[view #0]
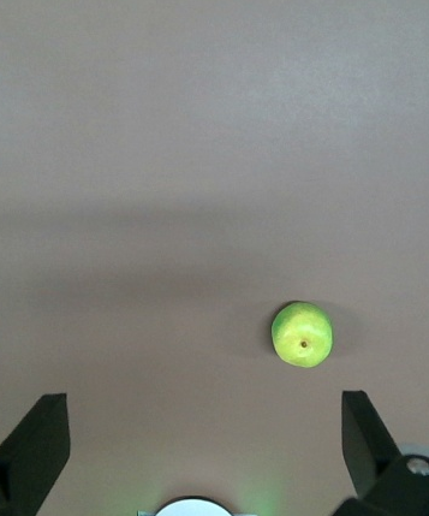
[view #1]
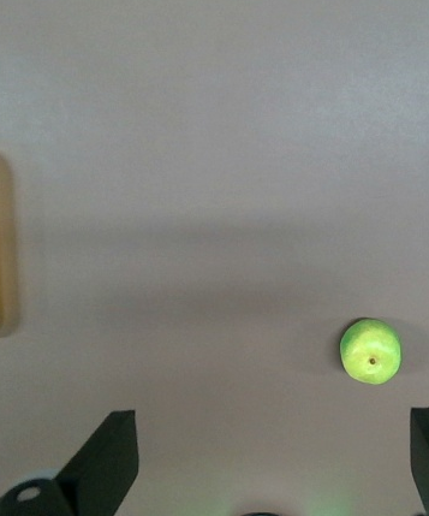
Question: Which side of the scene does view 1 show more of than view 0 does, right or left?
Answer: left

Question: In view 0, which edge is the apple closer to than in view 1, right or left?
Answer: left

